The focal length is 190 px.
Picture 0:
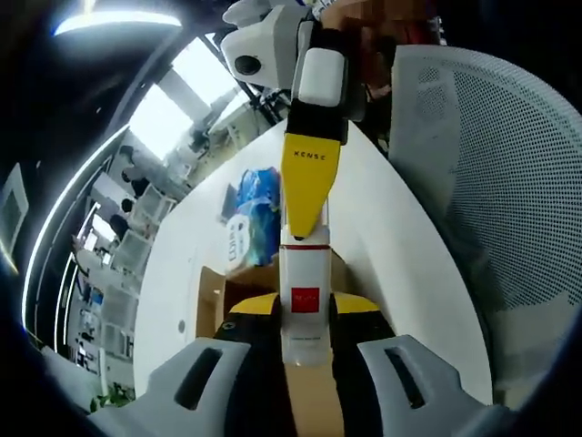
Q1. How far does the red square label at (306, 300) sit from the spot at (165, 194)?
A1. about 316.6 centimeters

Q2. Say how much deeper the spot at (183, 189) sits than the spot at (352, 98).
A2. about 258.9 centimeters

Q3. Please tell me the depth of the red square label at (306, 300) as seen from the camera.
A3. about 9.9 centimeters

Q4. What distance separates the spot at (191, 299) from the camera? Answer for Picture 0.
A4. about 41.4 centimeters

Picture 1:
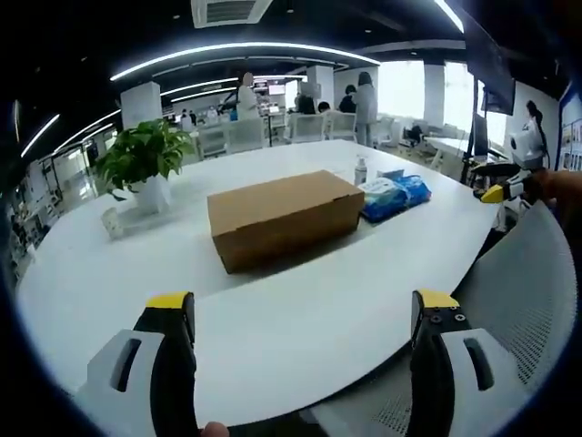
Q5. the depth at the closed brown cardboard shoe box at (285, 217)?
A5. about 31.3 centimeters

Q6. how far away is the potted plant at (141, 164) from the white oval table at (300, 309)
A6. about 55.5 centimeters

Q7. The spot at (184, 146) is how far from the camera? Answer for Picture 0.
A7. about 396.5 centimeters

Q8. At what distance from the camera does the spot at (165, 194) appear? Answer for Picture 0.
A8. about 247.0 centimeters

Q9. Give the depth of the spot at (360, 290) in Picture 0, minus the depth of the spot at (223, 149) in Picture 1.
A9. -280.0 centimeters

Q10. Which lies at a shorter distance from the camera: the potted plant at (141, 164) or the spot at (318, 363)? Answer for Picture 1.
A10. the spot at (318, 363)

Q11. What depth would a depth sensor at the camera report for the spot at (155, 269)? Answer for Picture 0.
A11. about 66.6 centimeters

